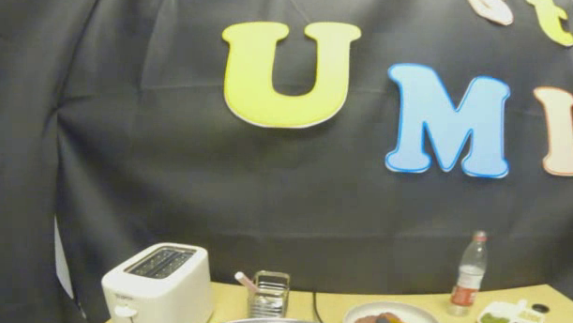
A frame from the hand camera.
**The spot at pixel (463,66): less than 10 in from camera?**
no

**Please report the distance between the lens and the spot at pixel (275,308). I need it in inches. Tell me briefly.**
22.3 in or so.

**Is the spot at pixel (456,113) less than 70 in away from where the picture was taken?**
yes

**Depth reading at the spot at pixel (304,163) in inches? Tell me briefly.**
Its depth is about 29.4 in.

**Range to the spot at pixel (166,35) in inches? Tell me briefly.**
The camera is 30.3 in from the spot at pixel (166,35).

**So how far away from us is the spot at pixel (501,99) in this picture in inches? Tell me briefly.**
Looks like 28.2 in.

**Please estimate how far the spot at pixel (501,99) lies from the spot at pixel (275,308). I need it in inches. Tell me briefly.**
35.3 in

